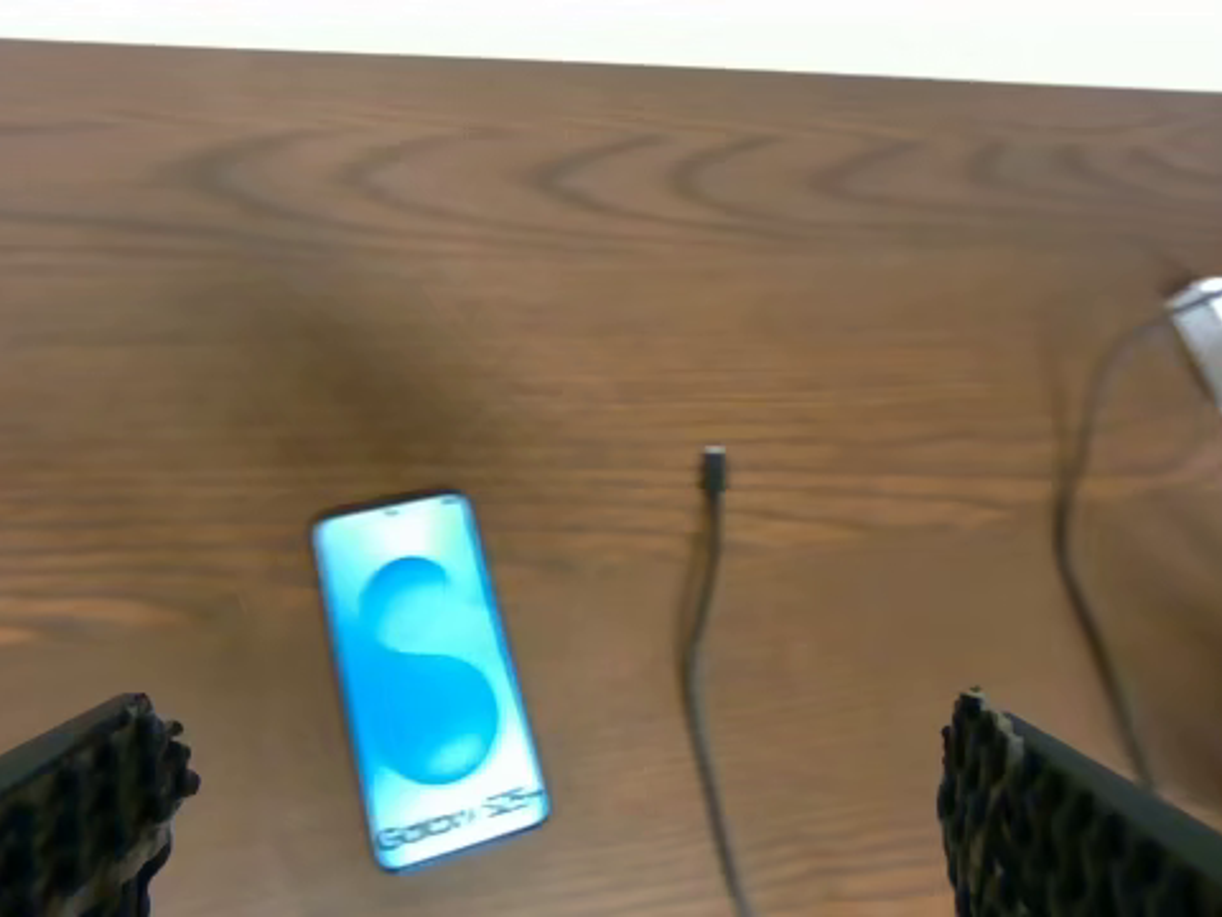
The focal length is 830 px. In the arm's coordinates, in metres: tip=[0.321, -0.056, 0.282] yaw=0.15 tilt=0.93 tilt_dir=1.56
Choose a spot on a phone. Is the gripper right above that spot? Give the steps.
Phone: at (451, 788)
Spot straight below the gripper: (421, 833)
Error right in the image: about 0.011 m
Error up in the image: about 0.018 m
Image right, in the arm's axes = (cos(yaw), sin(yaw)) = (cos(0.15), sin(0.15)) = (0.989, 0.149)
Image up, in the arm's axes = (-sin(yaw), cos(yaw)) = (-0.149, 0.989)
Move = error right * image right + error up * image up = 0.011 * (0.989, 0.149) + 0.018 * (-0.149, 0.989) = (0.008, 0.019) m
Goal = tip + move = (0.321, -0.056) + (0.008, 0.019) = (0.329, -0.037) m
Distance to move = sqrt(0.008^2 + 0.019^2) = 0.021 m
Lined up (within 0.02 m)? 0.021 >= 0.02, so no
